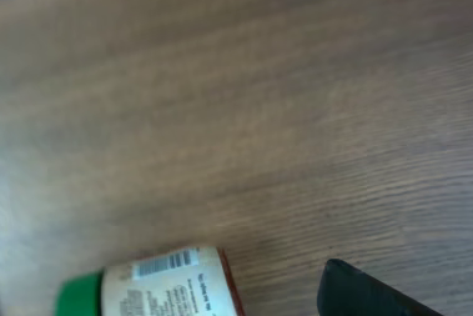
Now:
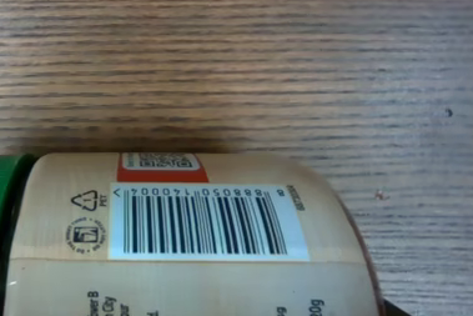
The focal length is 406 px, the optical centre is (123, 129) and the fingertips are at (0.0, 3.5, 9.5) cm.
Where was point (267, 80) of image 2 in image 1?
[218, 219]
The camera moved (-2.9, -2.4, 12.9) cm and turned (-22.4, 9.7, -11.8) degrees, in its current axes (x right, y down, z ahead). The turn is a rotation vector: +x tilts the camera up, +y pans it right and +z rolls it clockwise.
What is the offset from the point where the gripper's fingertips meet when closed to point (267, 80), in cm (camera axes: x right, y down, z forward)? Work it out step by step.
Match in image 1: (218, 219)
Lens distortion: small
With the camera's turn undone = (218, 219) rotated by (22.4, -9.7, 11.8) degrees = (143, 69)
Parallax in x = 143 - 267 = -124 px
Pixels from centre = 143 - 123 = 20 px
Depth = (focal length * move right - pixels from centre * move ahead) / parallax = (406 * (-2.9) - 20 * 12.9) / (-124) = (-1177.4 - 258) / (-124) = -1435.4 / (-124) = 11.6 cm
Right of the camera = (x - centre x) * depth / focal length = (267 - 123) * 11.6 / 406 = 4.1 cm
Down from the camera = (y - centre y) * depth / focal length = (80 - 129) * 11.6 / 406 = -1.4 cm
Offset = (right, down, depth) - fingertips = (4.1, -1.4, 11.6) - (0.0, 3.5, 9.5) = (4.1, -4.9, 2.1) cm
Between the fingers? no
